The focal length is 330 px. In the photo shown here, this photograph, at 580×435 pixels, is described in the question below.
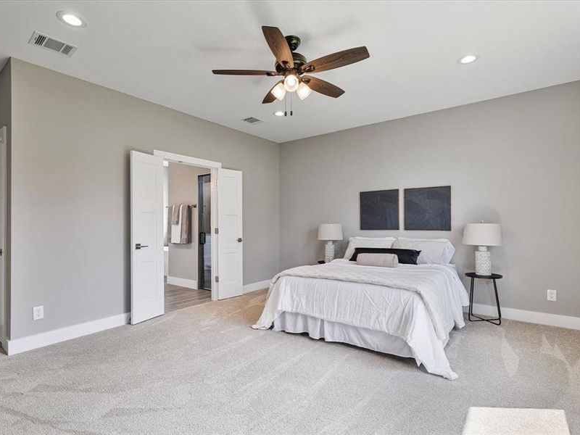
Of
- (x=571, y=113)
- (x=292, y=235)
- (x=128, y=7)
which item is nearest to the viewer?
(x=128, y=7)

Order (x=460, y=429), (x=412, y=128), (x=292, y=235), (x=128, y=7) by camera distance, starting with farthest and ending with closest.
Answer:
(x=292, y=235) → (x=412, y=128) → (x=128, y=7) → (x=460, y=429)

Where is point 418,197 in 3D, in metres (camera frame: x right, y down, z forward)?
(1.85, -0.29, 4.74)

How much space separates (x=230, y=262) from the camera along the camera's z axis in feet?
17.3

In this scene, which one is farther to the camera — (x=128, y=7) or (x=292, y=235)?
(x=292, y=235)

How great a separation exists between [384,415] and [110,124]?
3970 millimetres

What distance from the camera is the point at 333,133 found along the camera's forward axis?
5.66 meters

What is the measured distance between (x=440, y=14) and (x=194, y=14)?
1.87 m

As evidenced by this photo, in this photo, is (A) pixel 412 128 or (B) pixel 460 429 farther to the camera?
(A) pixel 412 128

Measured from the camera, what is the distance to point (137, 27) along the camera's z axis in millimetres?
2609

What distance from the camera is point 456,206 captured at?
14.6ft

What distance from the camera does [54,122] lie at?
3.32 meters

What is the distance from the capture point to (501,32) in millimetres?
2764

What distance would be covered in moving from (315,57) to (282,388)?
2.89 m

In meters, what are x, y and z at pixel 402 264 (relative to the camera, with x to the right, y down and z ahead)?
(1.41, 0.60, 4.13)

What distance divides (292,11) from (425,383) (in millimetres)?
2950

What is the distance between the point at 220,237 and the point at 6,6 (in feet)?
11.4

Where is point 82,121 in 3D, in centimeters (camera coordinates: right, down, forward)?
(-228, -105, 354)

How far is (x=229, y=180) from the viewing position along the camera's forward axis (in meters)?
5.27

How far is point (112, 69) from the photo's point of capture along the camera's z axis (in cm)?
332

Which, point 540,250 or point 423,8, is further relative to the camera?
point 540,250

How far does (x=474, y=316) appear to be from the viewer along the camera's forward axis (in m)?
4.16

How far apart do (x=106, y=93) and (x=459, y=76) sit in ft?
13.0
